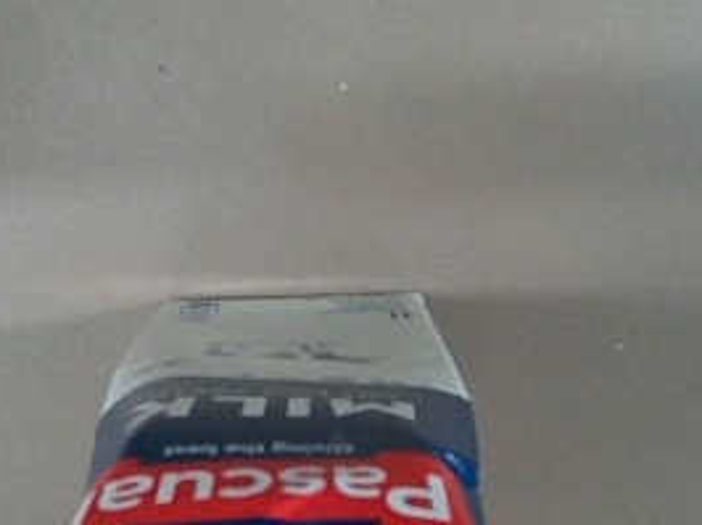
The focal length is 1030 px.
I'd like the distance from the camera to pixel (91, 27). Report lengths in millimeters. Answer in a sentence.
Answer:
I'd say 276 mm.
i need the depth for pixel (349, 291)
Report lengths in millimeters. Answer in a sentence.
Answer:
I'd say 288 mm.
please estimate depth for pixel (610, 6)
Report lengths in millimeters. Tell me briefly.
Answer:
281 mm or so.
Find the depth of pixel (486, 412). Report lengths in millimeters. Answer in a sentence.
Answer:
The depth is 296 mm.
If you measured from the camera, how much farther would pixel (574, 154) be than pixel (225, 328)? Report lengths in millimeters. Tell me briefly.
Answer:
by 57 mm
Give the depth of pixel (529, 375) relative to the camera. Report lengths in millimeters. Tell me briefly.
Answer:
Roughly 295 mm from the viewpoint.
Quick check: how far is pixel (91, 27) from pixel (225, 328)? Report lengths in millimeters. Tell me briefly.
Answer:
Around 98 mm.
